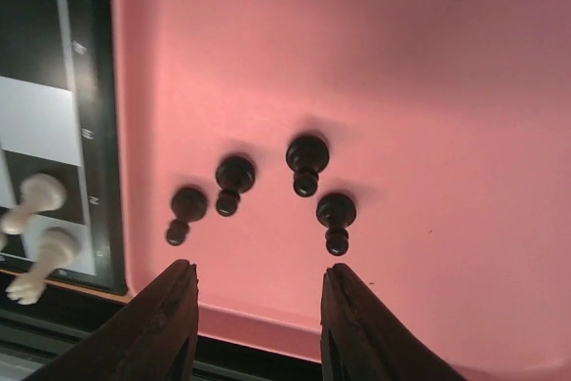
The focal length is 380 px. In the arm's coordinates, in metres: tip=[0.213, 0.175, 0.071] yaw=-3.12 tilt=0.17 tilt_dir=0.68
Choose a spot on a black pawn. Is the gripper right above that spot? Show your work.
Black pawn: pixel (335, 212)
Where the gripper would land: (284, 164)
Offset right in the picture ≈ 0.021 m
Offset up in the picture ≈ -0.018 m
Picture right, in the arm's axes = (cos(yaw), sin(yaw)) = (cos(-3.12), sin(-3.12)) = (-1.000, -0.022)
Picture up, in the arm's axes = (-sin(yaw), cos(yaw)) = (0.022, -1.000)
Move = offset right · picture right + offset up · picture up = 0.021 · (-1.000, -0.022) + (-0.018) · (0.022, -1.000) = (-0.021, 0.018) m
Goal = tip + move = (0.213, 0.175) + (-0.021, 0.018) = (0.192, 0.193) m
Distance to move = √((-0.021)² + 0.018²) = 0.028 m
Lined up (within 0.02 m)? 0.028 ≥ 0.02, so no
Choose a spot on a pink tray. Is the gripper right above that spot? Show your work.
Pink tray: pixel (407, 36)
Where the gripper would land: (284, 164)
Offset right in the picture ≈ 0.036 m
Offset up in the picture ≈ 0.047 m
Picture right, in the arm's axes = (cos(yaw), sin(yaw)) = (cos(-3.12), sin(-3.12)) = (-1.000, -0.022)
Picture up, in the arm's axes = (-sin(yaw), cos(yaw)) = (0.022, -1.000)
Move = offset right · picture right + offset up · picture up = 0.036 · (-1.000, -0.022) + 0.047 · (0.022, -1.000) = (-0.035, -0.048) m
Goal = tip + move = (0.213, 0.175) + (-0.035, -0.048) = (0.178, 0.127) m
Distance to move = √((-0.035)² + (-0.048)²) = 0.059 m
Lined up (within 0.02 m)? 0.059 ≥ 0.02, so no
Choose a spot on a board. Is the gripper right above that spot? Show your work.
Board: pixel (31, 106)
Where the gripper would land: (284, 164)
Offset right in the picture ≈ -0.089 m
Offset up in the picture ≈ 0.022 m
Picture right, in the arm's axes = (cos(yaw), sin(yaw)) = (cos(-3.12), sin(-3.12)) = (-1.000, -0.022)
Picture up, in the arm's axes = (-sin(yaw), cos(yaw)) = (0.022, -1.000)
Move = offset right · picture right + offset up · picture up = -0.089 · (-1.000, -0.022) + 0.022 · (0.022, -1.000) = (0.089, -0.020) m
Goal = tip + move = (0.213, 0.175) + (0.089, -0.020) = (0.302, 0.155) m
Distance to move = √(0.089² + (-0.020)²) = 0.091 m
Lined up (within 0.02 m)? 0.091 ≥ 0.02, so no
